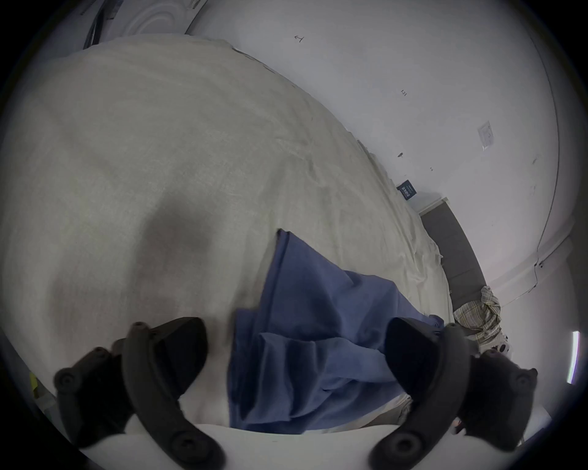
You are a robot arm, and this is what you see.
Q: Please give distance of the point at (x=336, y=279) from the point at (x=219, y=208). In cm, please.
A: Approx. 12.4 cm
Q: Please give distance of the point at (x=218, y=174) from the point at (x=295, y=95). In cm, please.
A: Approx. 56.7 cm
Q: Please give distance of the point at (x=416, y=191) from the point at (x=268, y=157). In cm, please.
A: Approx. 145.5 cm
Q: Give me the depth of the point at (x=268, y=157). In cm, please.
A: Approx. 19.0 cm
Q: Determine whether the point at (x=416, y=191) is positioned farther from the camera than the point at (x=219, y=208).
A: Yes
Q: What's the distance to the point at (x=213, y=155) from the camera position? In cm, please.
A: Approx. 13.8 cm
